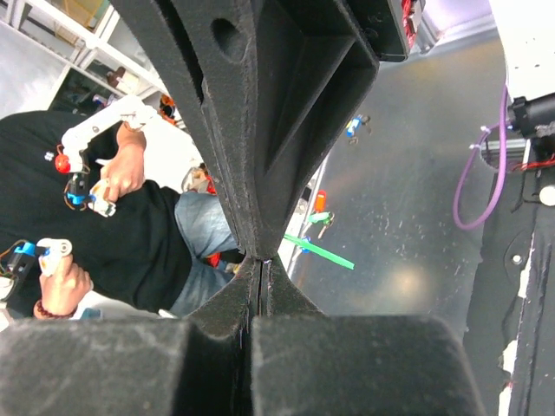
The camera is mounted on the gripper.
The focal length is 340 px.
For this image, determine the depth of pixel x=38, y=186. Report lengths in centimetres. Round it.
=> 88
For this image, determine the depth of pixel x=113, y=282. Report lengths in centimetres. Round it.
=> 103
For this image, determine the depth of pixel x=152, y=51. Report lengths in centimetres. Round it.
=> 9
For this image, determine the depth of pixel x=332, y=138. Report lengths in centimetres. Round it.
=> 12
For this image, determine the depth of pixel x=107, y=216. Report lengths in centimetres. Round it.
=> 96
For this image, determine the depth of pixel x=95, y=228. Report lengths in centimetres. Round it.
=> 95
